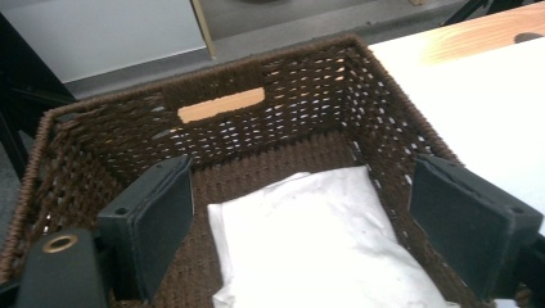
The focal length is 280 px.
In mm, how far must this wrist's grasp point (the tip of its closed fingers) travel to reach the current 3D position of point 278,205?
139

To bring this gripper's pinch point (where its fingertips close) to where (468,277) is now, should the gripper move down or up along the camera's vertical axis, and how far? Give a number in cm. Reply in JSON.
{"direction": "down", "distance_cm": 2.7}

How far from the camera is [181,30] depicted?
49.29 inches

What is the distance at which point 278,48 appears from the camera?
1401mm

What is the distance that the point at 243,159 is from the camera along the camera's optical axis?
30.9 cm

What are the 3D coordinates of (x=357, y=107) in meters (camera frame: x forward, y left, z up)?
(0.264, -0.081, 0.044)

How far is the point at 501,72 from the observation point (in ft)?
1.168

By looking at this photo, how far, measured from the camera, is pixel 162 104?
0.761ft

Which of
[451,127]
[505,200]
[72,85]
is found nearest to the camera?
[505,200]

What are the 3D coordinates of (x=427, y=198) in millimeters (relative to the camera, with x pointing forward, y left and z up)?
(87, -49, -14)

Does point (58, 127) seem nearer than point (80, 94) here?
Yes

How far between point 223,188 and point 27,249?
0.160 meters

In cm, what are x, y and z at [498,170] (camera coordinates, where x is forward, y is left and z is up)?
(28.1, -23.0, -1.7)

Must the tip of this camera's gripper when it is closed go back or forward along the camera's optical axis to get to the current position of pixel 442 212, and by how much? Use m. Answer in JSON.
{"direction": "back", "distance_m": 0.031}

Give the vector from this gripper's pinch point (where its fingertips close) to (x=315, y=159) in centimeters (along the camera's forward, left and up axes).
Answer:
(18.8, -3.6, 0.0)

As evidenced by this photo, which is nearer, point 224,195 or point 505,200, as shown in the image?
point 505,200

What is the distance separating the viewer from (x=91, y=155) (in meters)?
0.247

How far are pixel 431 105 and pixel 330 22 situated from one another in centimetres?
131.5

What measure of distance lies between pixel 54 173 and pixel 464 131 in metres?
0.393

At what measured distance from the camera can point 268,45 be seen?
1.420m

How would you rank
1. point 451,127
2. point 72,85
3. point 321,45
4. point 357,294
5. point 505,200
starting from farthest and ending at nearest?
point 72,85, point 451,127, point 321,45, point 357,294, point 505,200

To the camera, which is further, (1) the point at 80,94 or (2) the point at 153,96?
(1) the point at 80,94

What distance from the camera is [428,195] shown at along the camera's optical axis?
8.6 centimetres

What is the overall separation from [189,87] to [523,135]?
0.352 metres

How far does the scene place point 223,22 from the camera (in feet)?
5.155

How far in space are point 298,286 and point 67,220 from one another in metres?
0.179

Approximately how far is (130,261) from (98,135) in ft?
0.695
